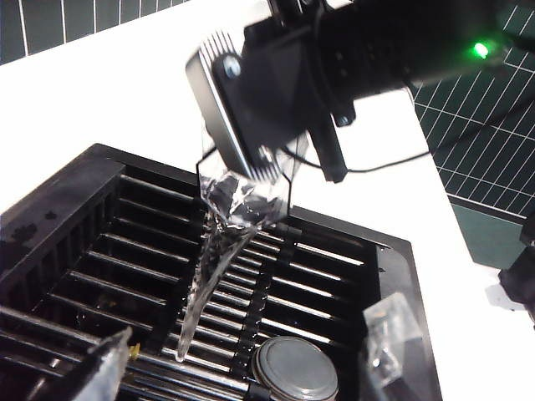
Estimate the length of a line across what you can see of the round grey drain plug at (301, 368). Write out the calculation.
Real size ≈ 7.9 cm
Opposite edges: (252, 368), (334, 368)
Apparent size = 334 - 252 = 82 px
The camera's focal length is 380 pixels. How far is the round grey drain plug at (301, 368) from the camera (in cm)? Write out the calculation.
Depth = focal length * real size / apparent size = 380 * 7.9 / 82 = 36.6 cm
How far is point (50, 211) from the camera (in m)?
0.346
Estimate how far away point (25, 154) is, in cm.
41.3
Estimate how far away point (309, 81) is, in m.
0.224
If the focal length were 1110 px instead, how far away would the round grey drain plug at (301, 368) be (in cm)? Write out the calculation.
Depth = focal length * real size / apparent size = 1110 * 7.9 / 82 = 106.9 cm
